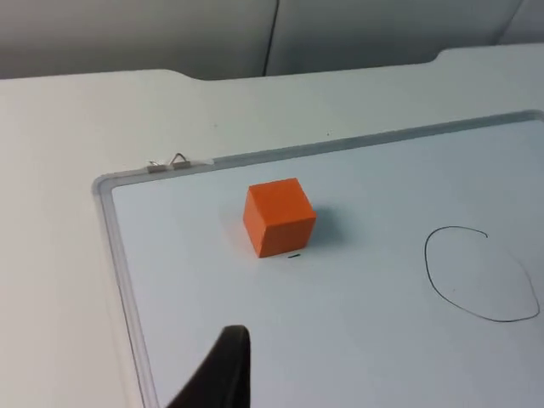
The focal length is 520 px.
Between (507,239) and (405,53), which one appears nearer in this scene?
(507,239)

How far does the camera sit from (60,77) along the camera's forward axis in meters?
0.624

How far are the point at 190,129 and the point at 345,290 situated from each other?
26.2cm

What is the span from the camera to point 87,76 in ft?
2.083

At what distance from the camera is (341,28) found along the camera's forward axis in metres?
0.748

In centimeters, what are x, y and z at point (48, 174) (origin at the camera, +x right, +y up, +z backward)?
(-22.7, 3.9, -52.6)

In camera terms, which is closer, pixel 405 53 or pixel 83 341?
pixel 83 341

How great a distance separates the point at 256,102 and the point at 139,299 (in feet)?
1.018

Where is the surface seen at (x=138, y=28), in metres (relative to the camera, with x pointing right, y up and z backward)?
(-0.172, 0.234, -0.663)

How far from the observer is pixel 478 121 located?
27.06 inches

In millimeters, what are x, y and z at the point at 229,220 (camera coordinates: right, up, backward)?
(-45, -7, -516)

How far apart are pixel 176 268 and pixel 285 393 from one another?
0.480 feet

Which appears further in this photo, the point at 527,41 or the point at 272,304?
the point at 527,41

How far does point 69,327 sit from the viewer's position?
16.83 inches

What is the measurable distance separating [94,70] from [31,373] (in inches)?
16.88

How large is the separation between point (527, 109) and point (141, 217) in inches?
21.73

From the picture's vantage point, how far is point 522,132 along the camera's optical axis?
2.249 feet

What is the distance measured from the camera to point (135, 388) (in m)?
0.403

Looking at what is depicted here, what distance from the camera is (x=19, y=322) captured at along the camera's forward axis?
0.424 m

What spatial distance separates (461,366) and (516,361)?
0.181ft

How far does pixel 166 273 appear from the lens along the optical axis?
467 mm

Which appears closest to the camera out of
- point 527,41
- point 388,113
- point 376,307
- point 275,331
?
point 275,331

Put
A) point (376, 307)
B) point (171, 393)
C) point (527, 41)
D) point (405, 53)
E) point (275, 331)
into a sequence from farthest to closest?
point (527, 41) → point (405, 53) → point (376, 307) → point (275, 331) → point (171, 393)
